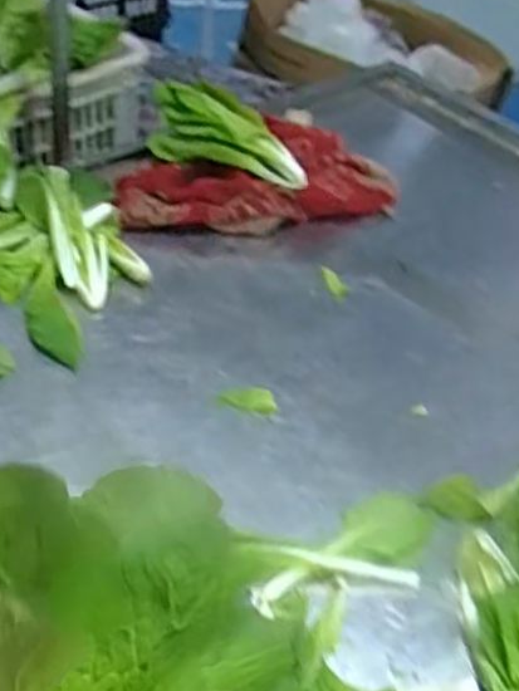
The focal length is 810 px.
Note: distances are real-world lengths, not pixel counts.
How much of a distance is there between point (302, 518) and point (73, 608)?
14.15 inches

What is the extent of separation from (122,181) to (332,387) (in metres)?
0.333

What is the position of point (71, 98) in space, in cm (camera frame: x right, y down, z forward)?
(-21.0, -27.5, 90.7)

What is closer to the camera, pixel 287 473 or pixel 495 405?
pixel 287 473

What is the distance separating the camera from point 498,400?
710mm

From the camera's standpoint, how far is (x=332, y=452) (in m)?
0.636

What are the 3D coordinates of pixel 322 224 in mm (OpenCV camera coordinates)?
(65, -126, 864)

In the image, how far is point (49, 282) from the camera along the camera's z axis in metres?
0.710

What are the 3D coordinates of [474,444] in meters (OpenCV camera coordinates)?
(0.171, 0.079, 0.661)

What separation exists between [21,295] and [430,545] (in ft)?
1.318

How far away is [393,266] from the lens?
2.730 feet

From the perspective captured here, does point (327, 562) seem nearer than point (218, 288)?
Yes

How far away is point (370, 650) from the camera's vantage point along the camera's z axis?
51.6 centimetres

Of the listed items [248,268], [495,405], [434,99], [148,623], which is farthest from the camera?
[434,99]

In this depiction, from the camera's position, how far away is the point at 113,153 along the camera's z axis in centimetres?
89.1

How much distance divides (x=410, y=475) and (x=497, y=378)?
153mm

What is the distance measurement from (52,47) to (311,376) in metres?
0.442

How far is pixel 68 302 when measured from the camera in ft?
2.334

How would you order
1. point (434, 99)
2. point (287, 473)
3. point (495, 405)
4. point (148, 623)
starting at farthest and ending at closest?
point (434, 99), point (495, 405), point (287, 473), point (148, 623)

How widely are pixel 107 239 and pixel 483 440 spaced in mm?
370

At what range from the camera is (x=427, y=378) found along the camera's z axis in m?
0.715

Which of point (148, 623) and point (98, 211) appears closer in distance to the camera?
point (148, 623)

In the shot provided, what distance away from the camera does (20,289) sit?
2.328ft
